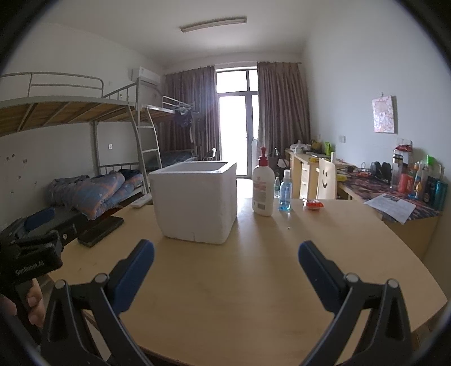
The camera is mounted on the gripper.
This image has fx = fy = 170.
To find the small red-orange packet at (313, 205) in a copy of this photo flipped top-to-bottom, should you look on the right or left?
Answer:
right
From the middle of the image, which direction, left or right, should a sideways sweep go so that it meets the small red-orange packet at (313, 205) on its way to the border?
Answer:
right
